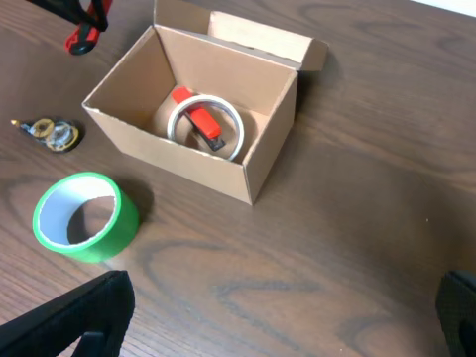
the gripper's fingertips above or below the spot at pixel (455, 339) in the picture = above
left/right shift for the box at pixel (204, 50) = left 10 centimeters
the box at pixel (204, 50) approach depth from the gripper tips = 35 centimeters
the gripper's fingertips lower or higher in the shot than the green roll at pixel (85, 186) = lower
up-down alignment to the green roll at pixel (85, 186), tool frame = down 9 centimeters
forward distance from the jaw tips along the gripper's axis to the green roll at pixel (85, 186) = 26 centimeters
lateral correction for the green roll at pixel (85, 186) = left
